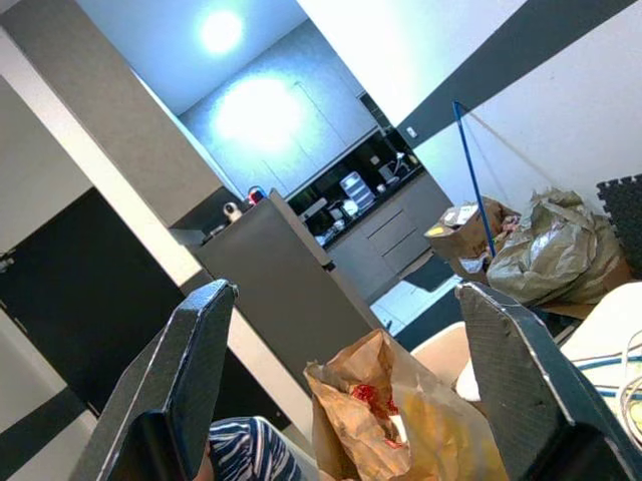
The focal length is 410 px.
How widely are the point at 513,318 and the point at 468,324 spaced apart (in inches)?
0.96

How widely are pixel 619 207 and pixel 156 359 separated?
144.4cm

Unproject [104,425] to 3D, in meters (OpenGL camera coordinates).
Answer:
(-0.037, -0.031, -0.066)

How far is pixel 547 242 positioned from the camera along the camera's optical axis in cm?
128.4

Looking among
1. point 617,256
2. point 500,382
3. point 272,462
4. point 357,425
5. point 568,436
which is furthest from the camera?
point 617,256

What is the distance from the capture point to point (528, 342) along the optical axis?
3.12 inches

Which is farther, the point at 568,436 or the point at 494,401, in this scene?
the point at 494,401

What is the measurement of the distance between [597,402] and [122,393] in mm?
81

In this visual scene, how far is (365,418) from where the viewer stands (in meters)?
0.49

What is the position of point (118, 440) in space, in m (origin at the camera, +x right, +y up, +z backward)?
(-0.033, -0.032, -0.064)

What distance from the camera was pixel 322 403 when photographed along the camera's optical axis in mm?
528

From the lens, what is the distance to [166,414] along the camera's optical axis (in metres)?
0.07

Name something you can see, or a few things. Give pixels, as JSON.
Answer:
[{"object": "brown paper bag", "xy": [401, 412]}]

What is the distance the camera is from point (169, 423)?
67 millimetres

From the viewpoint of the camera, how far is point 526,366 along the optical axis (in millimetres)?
78

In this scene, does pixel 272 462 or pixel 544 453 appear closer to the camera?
pixel 544 453

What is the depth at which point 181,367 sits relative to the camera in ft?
0.24

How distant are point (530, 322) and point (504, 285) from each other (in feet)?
4.70
